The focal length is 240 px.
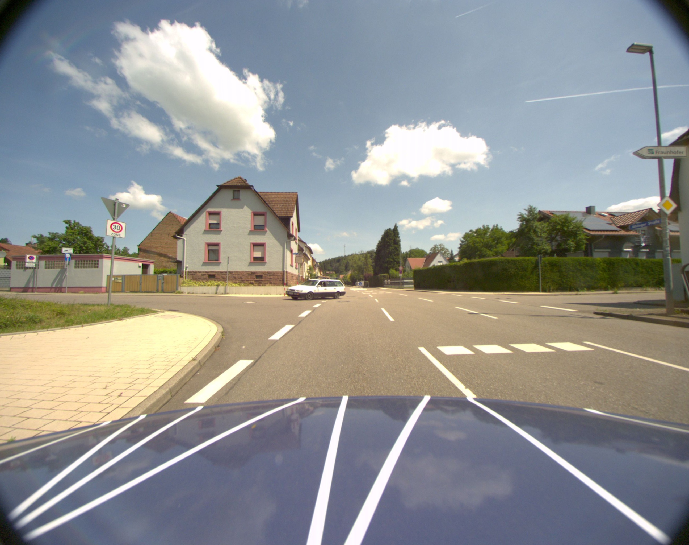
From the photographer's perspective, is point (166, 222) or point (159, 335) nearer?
point (159, 335)

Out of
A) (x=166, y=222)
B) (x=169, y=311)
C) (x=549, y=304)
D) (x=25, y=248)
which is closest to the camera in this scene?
(x=169, y=311)

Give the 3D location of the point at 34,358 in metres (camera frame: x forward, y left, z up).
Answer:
(4.32, 5.56, -1.49)

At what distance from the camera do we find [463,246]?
70235 mm

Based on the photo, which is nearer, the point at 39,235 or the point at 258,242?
the point at 258,242

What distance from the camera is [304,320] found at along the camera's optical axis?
8895mm

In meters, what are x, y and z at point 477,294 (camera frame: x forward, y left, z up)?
(22.03, -11.95, -1.74)

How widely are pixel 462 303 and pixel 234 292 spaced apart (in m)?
17.4

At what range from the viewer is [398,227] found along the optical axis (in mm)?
56939

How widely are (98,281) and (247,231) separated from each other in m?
13.0

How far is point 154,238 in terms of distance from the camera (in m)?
31.1

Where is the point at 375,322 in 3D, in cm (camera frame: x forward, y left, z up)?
(895, -112, -175)

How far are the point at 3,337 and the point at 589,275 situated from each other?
3250cm

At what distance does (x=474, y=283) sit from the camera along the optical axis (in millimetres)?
22065

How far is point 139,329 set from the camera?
6934mm

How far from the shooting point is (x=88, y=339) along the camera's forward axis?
18.7 ft

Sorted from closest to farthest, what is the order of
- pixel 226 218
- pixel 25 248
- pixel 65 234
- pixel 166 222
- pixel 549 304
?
pixel 549 304
pixel 226 218
pixel 166 222
pixel 65 234
pixel 25 248

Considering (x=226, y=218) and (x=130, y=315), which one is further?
(x=226, y=218)

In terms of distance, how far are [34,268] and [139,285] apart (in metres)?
8.94

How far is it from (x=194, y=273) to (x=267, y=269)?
20.6 feet

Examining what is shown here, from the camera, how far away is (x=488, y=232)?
65.0 metres

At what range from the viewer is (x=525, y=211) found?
2299 centimetres

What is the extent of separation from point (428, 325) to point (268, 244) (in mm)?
16981
